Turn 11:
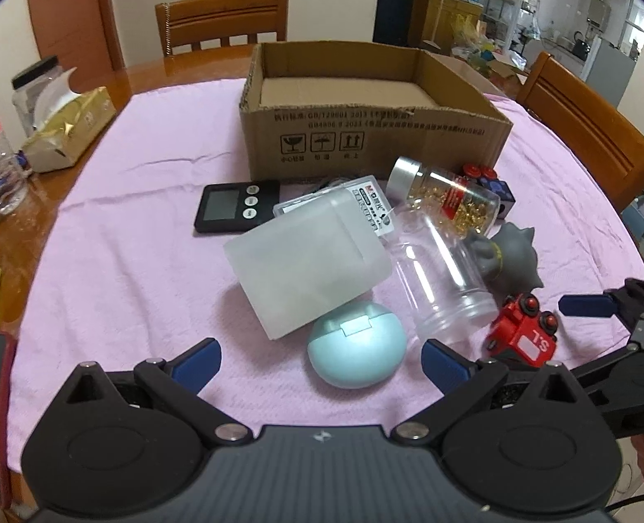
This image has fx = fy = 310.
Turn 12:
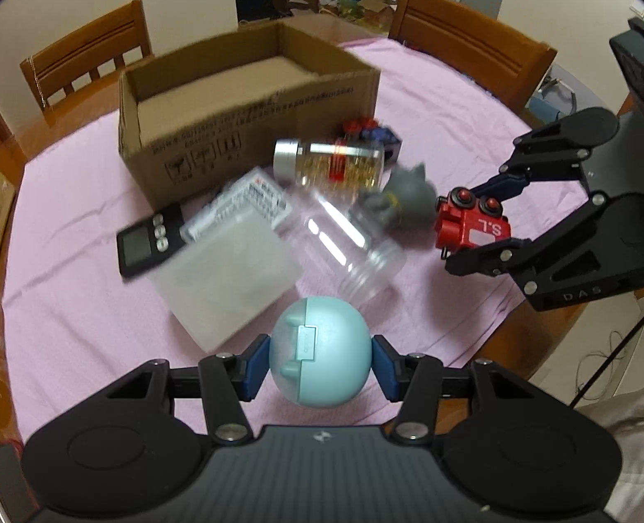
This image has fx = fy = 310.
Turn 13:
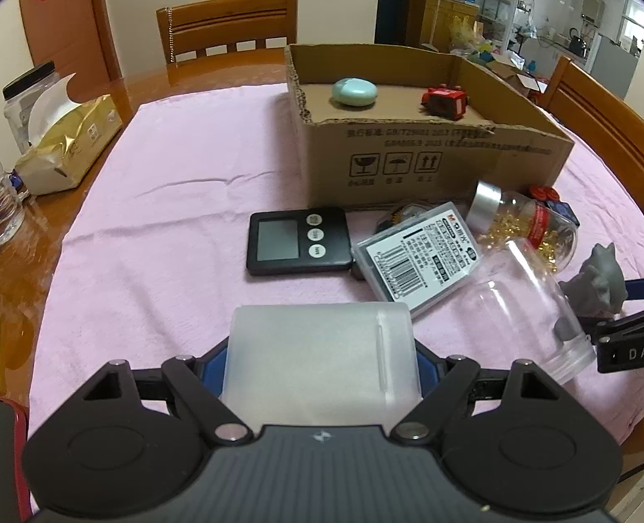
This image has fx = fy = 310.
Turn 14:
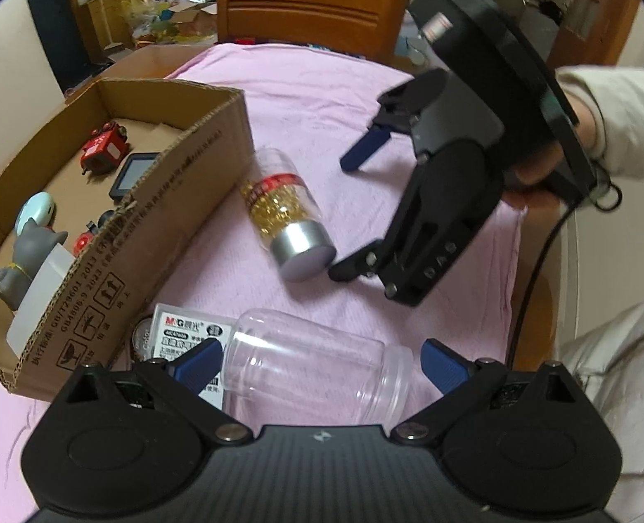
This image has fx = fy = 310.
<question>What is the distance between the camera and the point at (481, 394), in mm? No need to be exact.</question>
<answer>71 mm</answer>
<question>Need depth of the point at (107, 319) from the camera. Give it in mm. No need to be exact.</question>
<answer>153 mm</answer>
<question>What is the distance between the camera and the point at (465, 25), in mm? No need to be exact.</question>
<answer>73 mm</answer>
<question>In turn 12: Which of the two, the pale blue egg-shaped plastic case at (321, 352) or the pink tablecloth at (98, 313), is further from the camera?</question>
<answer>the pink tablecloth</answer>
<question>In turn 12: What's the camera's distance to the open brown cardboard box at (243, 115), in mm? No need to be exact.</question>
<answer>225 mm</answer>
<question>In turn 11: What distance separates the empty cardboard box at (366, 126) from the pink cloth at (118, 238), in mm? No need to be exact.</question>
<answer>230 mm</answer>
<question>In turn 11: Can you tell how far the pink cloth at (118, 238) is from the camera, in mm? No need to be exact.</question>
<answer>224 mm</answer>
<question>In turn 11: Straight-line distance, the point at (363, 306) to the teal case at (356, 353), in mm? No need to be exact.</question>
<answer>31 mm</answer>
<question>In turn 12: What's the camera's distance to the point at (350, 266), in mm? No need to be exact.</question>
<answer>204 mm</answer>
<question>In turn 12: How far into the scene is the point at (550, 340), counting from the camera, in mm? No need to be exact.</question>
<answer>209 mm</answer>
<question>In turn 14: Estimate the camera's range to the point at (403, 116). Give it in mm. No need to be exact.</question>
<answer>189 mm</answer>
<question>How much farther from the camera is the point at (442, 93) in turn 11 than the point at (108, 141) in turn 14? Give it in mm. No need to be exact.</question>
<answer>131 mm</answer>
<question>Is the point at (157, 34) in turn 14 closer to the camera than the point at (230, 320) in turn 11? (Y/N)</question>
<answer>N</answer>
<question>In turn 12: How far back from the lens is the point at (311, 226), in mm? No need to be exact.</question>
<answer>249 mm</answer>
